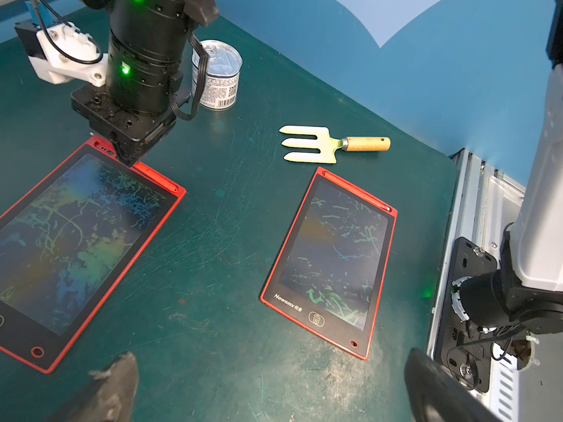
### Should you shift left or right to be lined up with the garden fork?
Right

### How much further along its pointing direction must the tool tip go to reach the level of the garden fork, in cm? Spell it out.
Thirty-eight centimetres

### what move, relative to the hand itself, reaches the tin can
Answer in cm. Spell it out.
Left: seven centimetres, up: seven centimetres, forward: thirty-five centimetres

